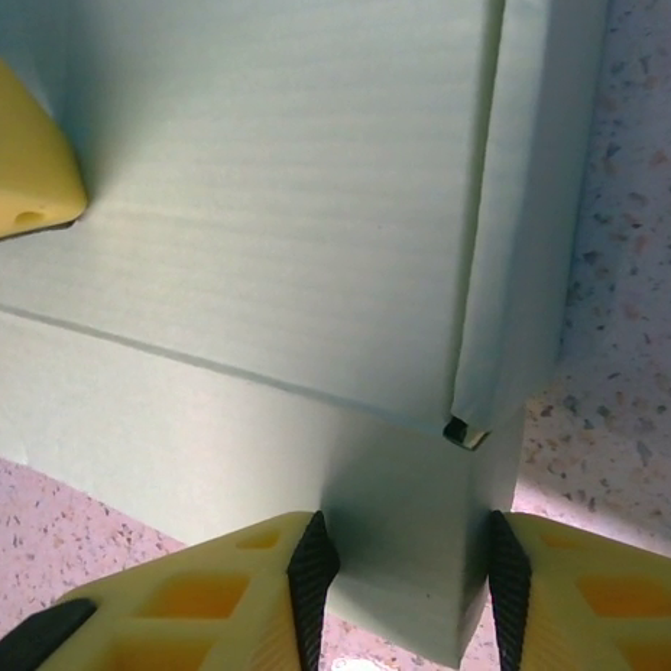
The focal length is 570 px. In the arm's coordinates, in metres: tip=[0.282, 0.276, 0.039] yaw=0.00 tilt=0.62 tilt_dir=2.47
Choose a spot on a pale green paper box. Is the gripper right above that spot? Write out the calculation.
Pale green paper box: pixel (268, 180)
Going straight down, the gripper lands at: (406, 540)
Error right in the picture ≈ -0.020 m
Error up in the picture ≈ 0.059 m
Picture right, in the arm's axes = (cos(yaw), sin(yaw)) = (cos(0.00), sin(0.00)) = (1.000, 0.000)
Picture up, in the arm's axes = (-sin(yaw), cos(yaw)) = (0.000, 1.000)
Move = error right × picture right + error up × picture up = -0.020 × (1.000, 0.000) + 0.059 × (0.000, 1.000) = (-0.020, 0.059) m
New position = tip + move = (0.282, 0.276) + (-0.020, 0.059) = (0.262, 0.335) m
Length of the move = √((-0.020)² + 0.059²) = 0.062 m
Lined up (within 0.02 m)? 0.062 ≥ 0.02, so no
